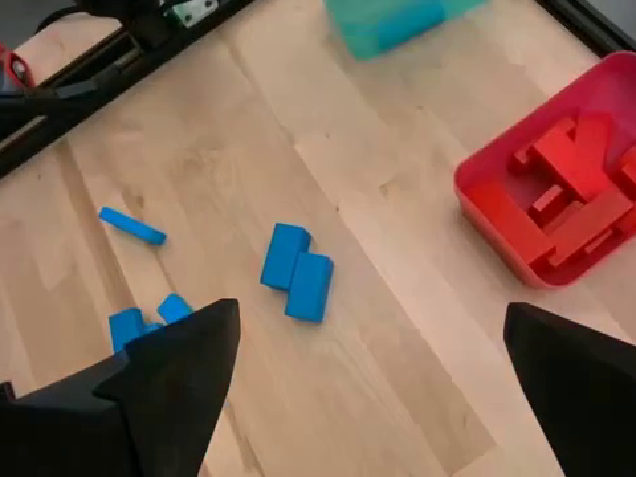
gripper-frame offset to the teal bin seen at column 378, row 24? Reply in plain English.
The gripper should go 0.031m to the right, 0.111m up and 0.401m forward.
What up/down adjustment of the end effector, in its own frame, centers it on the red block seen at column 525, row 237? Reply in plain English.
Move the gripper 0.061m down.
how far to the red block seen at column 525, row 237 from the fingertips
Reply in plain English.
approx 0.272m
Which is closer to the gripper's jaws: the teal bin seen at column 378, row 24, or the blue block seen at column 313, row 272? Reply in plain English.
The blue block is the closer one.
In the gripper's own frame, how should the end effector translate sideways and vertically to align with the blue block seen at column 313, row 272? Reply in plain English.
You'd move 0.034m to the left and 0.111m down.
